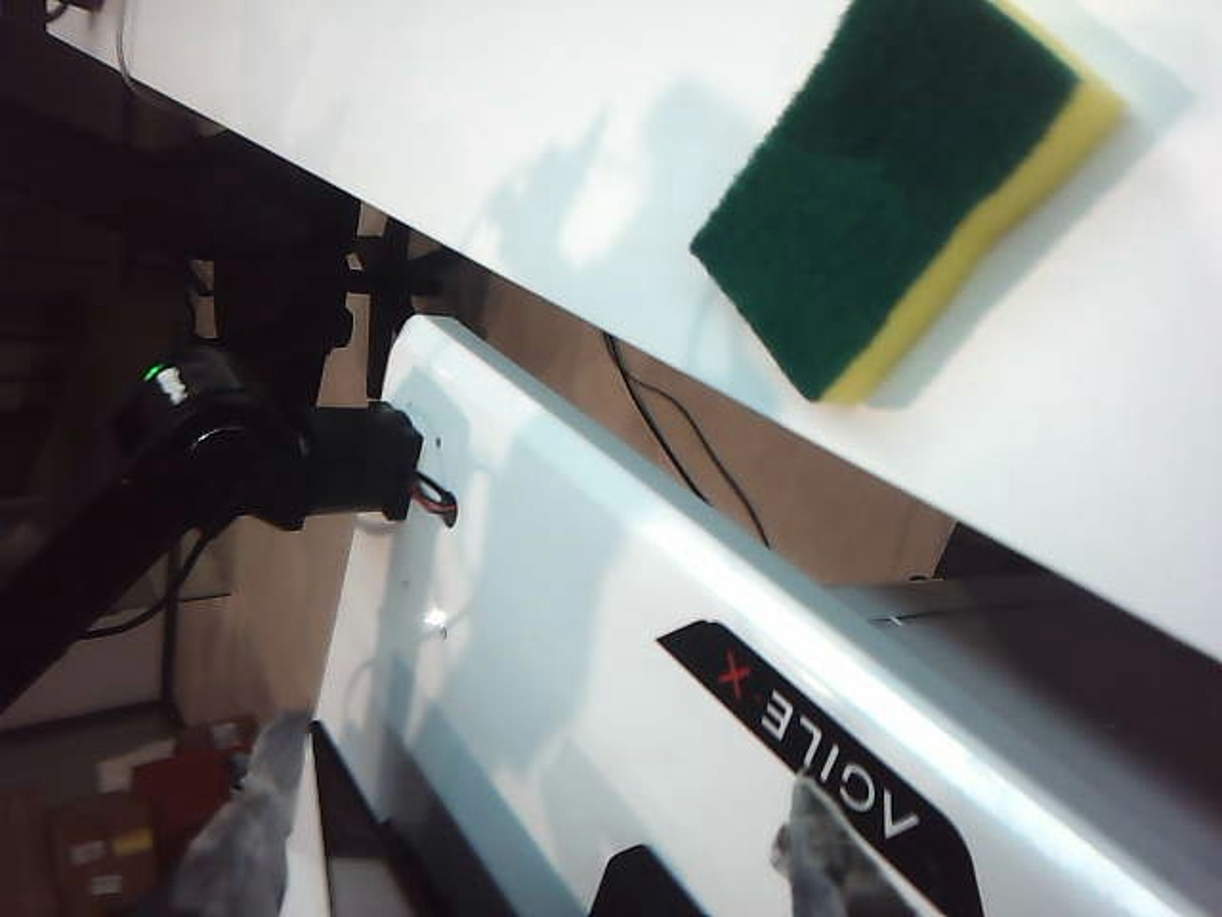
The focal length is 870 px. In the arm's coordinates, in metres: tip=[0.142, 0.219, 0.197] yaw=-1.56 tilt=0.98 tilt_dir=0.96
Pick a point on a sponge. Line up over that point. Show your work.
Sponge: pixel (944, 115)
Spot straight below the gripper: (1165, 604)
Error right in the image ≈ -0.041 m
Error up in the image ≈ 0.116 m
Image right, in the arm's axes = (cos(yaw), sin(yaw)) = (cos(-1.56), sin(-1.56)) = (0.011, -1.000)
Image up, in the arm's axes = (-sin(yaw), cos(yaw)) = (1.000, 0.011)
Move = error right * image right + error up * image up = -0.041 * (0.011, -1.000) + 0.116 * (1.000, 0.011) = (0.116, 0.042) m
Goal = tip + move = (0.142, 0.219) + (0.116, 0.042) = (0.258, 0.261) m
Length of the move = sqrt(0.116^2 + 0.042^2) = 0.123 m
Lined up before the move (within 0.02 m)? 0.123 >= 0.02, so no
